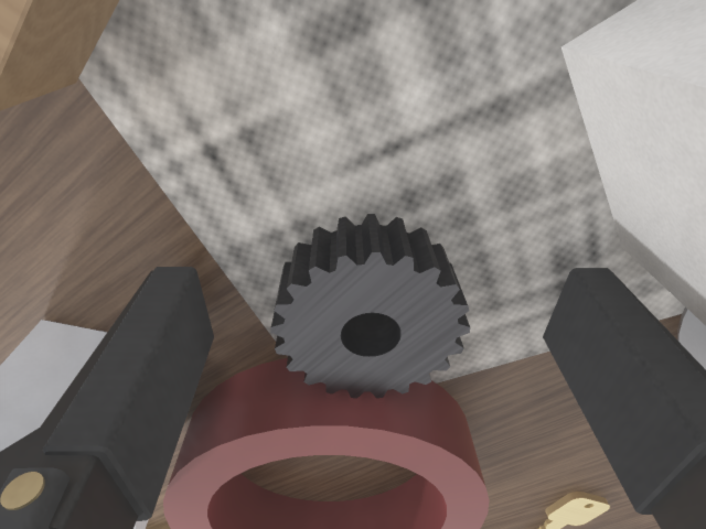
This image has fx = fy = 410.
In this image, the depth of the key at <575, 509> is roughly 176 mm.
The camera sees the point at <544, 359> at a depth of 126 mm.
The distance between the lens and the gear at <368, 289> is 87 mm.
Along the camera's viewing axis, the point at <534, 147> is 87 mm out.
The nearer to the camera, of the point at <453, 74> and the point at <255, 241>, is the point at <453, 74>.
